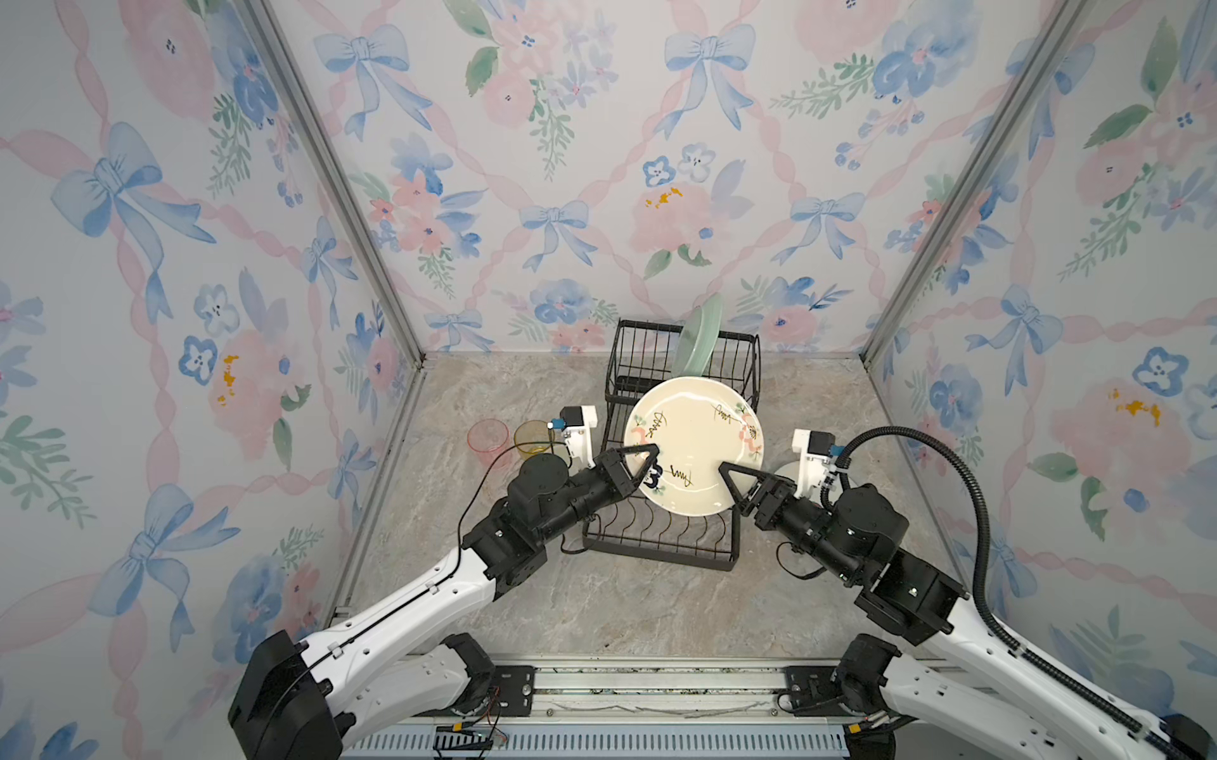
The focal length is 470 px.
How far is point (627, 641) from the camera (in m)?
0.805
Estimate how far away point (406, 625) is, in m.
0.462
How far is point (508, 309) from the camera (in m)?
1.154
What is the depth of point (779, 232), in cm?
101.1
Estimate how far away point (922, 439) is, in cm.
49.6
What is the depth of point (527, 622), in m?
0.820
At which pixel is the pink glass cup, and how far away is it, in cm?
(482, 434), 96.6 cm
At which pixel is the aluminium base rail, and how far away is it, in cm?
(740, 710), 73.9 cm
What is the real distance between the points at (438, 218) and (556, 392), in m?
0.455
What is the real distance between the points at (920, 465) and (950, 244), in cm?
47.8
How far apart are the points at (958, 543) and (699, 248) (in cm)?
80.6
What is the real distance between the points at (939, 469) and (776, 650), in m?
0.547
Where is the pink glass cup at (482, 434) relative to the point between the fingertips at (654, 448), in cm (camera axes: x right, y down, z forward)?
-32.9, -0.2, 27.5
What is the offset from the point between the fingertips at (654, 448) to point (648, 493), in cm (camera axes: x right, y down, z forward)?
-1.0, 6.0, -3.1
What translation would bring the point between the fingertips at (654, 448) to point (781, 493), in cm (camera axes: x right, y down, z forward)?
14.9, 4.6, -10.4
